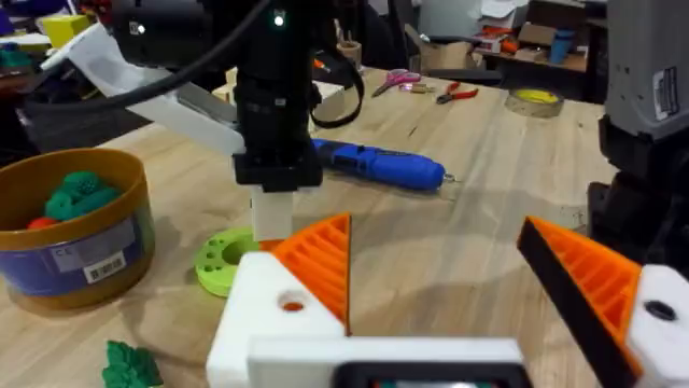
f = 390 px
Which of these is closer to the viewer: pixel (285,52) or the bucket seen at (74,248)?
Pixel (285,52)
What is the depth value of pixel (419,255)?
42.3 centimetres
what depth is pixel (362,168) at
53.3 centimetres
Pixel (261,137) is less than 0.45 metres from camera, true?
Yes
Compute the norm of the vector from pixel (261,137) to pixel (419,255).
22.5 centimetres
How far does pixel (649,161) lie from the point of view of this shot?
34.7 centimetres
